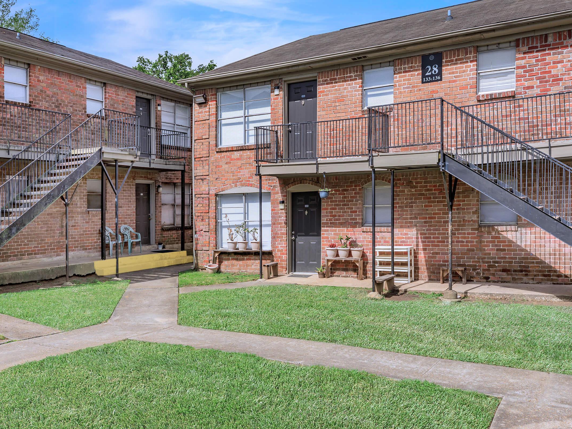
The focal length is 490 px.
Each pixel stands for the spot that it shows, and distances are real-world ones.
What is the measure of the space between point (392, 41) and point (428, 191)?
369 cm

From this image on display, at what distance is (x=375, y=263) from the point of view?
433 inches

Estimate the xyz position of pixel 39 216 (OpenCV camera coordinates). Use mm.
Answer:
(-7320, 51, 14640)

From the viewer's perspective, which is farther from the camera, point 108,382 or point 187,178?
point 187,178

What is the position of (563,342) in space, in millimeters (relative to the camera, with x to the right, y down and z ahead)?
(3556, 1642, 6137)

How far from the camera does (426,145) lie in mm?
11120

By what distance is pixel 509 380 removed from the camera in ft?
16.2

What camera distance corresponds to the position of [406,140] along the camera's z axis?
11.6 meters

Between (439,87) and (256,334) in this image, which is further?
(439,87)

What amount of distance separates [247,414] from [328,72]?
1022 cm

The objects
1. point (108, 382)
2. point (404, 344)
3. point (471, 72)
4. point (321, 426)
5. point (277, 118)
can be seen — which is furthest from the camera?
point (277, 118)

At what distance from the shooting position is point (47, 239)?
48.6 ft

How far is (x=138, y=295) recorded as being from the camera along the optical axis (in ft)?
34.6

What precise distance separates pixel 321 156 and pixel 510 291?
5.55m

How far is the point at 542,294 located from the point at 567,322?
2037 mm

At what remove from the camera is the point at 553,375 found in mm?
5051

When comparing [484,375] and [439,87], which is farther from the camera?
[439,87]

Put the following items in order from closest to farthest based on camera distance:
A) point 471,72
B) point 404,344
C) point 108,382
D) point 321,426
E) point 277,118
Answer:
point 321,426 → point 108,382 → point 404,344 → point 471,72 → point 277,118

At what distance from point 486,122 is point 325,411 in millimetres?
8251

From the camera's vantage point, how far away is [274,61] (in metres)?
13.3

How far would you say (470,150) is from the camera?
1046 cm

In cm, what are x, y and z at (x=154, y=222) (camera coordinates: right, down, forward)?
(-495, 31, 1842)

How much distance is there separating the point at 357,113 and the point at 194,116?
17.6 ft
